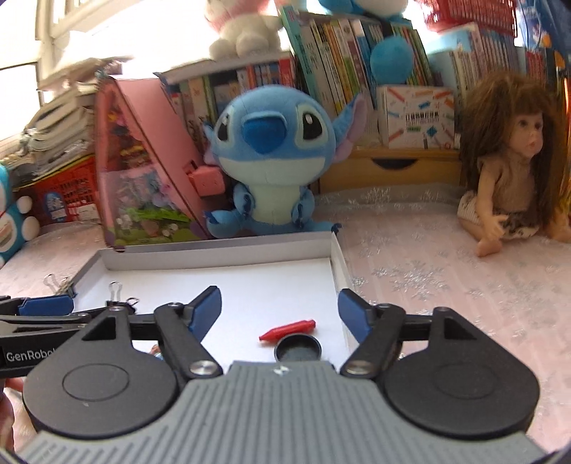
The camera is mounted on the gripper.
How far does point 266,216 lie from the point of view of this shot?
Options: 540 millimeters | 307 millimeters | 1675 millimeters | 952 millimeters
307 millimeters
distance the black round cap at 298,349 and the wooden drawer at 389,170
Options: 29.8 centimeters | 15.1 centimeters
29.8 centimeters
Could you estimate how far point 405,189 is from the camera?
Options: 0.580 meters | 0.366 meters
0.366 meters
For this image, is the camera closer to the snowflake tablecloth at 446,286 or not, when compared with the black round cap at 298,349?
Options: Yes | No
No
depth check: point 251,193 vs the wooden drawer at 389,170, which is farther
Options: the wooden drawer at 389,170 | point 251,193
the wooden drawer at 389,170
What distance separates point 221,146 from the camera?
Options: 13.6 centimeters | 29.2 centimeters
29.2 centimeters
